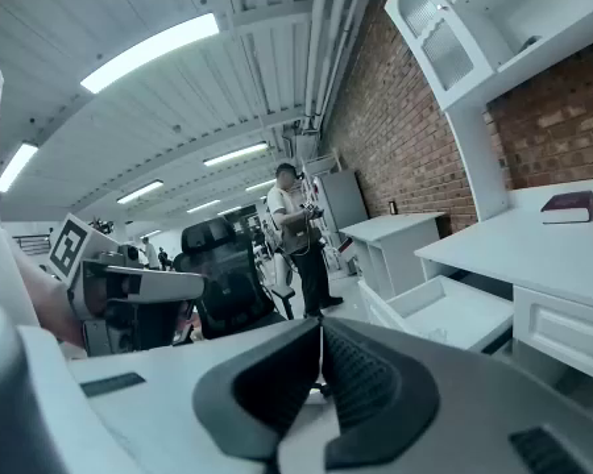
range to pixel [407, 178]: 1.51m
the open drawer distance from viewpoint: 0.53m
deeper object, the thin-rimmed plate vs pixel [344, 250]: not found
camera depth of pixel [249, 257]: 1.30m
